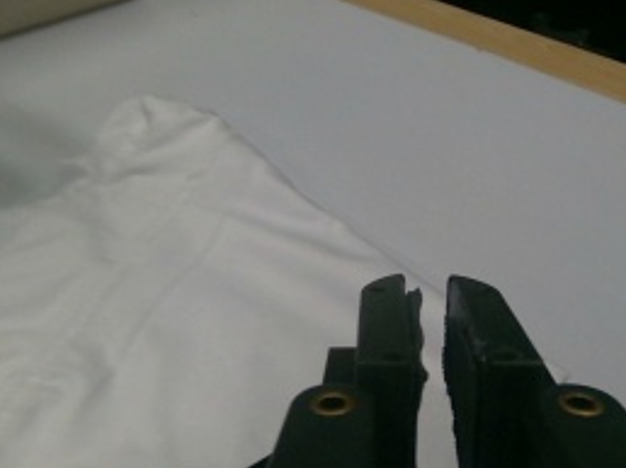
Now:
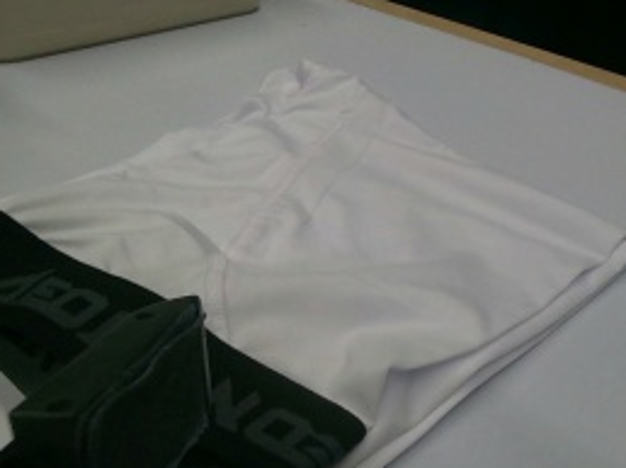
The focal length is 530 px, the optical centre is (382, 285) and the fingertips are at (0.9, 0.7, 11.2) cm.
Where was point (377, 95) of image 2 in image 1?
[244, 144]
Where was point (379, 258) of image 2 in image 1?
[192, 450]
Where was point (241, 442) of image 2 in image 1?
out of view
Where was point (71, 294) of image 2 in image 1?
out of view
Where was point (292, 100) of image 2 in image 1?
[131, 157]
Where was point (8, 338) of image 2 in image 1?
out of view
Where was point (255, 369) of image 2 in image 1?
out of view
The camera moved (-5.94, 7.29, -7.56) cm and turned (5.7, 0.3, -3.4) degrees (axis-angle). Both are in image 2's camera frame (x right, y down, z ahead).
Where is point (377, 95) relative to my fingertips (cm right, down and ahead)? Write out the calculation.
Match in image 1: (244, 144)
Lens distortion: small
With the camera's turn undone = (244, 144) rotated by (-5.7, -0.3, 3.4) degrees = (251, 191)
Disparity in x = 251 - 377 = -126 px
Pixels from centre = 251 - 382 = -131 px
Depth = (focal length * move right - pixels from centre * move ahead) / disparity = (530 * (-5.94) - (-131) * (-7.56)) / (-126) = (-3148.2 - 990.36) / (-126) = -4138.56 / (-126) = 32.8 cm
Right of the camera = (x - centre x) * depth / focal length = (377 - 382) * 32.8 / 530 = -0.3 cm
Down from the camera = (y - centre y) * depth / focal length = (95 - 285) * 32.8 / 530 = -11.8 cm
From the fingertips = (right, down, depth) - fingertips = (-0.3, -11.8, 32.8) - (0.9, 0.7, 11.2) = (-1.2, -12.5, 21.6) cm
Between the fingers? no
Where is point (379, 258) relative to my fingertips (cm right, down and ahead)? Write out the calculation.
Match in image 1: (192, 450)
Lens distortion: small
With the camera's turn undone = (192, 450) rotated by (-5.7, -0.3, 3.4) degrees = (171, 498)
Disparity in y = 498 - 258 = 240 px
Pixels from centre = 498 - 285 = 213 px
Depth = (focal length * move down - pixels from centre * move ahead) / disparity = (530 * 7.29 - 213 * (-7.56)) / 240 = (3863.7 - (-1610.28)) / 240 = 5473.98 / 240 = 22.8 cm
Right of the camera = (x - centre x) * depth / focal length = (379 - 382) * 22.8 / 530 = -0.1 cm
Down from the camera = (y - centre y) * depth / focal length = (258 - 285) * 22.8 / 530 = -1.2 cm
From the fingertips = (right, down, depth) - fingertips = (-0.1, -1.2, 22.8) - (0.9, 0.7, 11.2) = (-1.0, -1.9, 11.6) cm
Between the fingers? no
